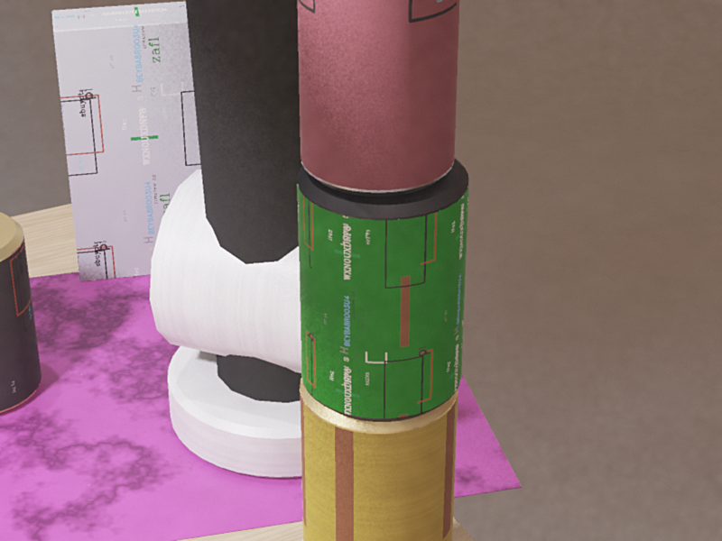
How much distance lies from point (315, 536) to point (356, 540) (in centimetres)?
2.6

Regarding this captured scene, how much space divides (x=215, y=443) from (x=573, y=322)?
148.2 centimetres

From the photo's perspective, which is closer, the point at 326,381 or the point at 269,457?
the point at 326,381

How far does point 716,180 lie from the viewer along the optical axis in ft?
8.91

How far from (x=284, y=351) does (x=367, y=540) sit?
164 mm

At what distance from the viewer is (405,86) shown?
620 millimetres

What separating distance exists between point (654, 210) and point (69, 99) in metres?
1.75

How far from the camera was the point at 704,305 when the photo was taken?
2.36 metres

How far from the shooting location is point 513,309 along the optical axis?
2.35 m

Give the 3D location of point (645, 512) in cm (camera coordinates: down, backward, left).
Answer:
(30.1, -193.6, -35.4)

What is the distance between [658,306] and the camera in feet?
7.74

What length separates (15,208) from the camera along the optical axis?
262.6 centimetres

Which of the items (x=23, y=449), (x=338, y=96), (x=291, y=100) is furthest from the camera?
(x=23, y=449)

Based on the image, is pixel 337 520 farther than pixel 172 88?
No

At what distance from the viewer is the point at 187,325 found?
0.88 metres

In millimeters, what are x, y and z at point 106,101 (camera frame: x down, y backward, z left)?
(-111, -1021, 166)

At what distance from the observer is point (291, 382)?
89.2cm

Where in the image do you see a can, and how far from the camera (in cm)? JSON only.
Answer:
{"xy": [383, 297], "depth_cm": 65.9}
